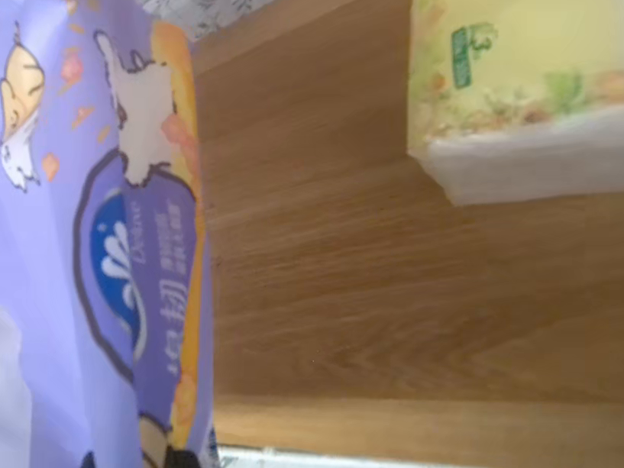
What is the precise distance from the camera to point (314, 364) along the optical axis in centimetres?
19.8

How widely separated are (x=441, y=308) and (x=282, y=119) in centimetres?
9.8

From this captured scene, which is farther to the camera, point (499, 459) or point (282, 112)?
point (282, 112)

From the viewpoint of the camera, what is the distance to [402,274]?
19.4 centimetres

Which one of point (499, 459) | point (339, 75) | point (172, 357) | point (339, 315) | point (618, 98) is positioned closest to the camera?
point (172, 357)

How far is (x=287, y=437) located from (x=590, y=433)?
0.279 ft

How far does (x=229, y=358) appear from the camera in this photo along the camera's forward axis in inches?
8.35

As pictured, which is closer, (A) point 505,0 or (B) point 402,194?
(A) point 505,0

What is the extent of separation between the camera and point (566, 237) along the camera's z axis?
178 millimetres

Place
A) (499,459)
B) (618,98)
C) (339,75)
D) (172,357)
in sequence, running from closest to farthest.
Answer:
(172,357), (618,98), (499,459), (339,75)

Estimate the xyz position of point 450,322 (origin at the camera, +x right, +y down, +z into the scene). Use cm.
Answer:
(3.9, 2.5, 18.4)

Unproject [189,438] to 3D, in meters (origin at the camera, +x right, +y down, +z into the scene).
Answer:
(-0.021, 0.033, 0.089)

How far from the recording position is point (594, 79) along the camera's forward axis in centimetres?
13.5

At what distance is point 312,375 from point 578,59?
0.118 meters

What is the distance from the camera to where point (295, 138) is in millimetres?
229

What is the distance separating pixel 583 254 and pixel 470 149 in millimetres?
49

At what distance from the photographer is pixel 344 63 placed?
8.97 inches

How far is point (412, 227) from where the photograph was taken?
19.7 cm

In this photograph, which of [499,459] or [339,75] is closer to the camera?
[499,459]

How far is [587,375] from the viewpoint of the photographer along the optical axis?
168 millimetres

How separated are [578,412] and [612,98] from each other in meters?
0.077

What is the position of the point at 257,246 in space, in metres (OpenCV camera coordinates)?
(-0.024, 0.005, 0.221)
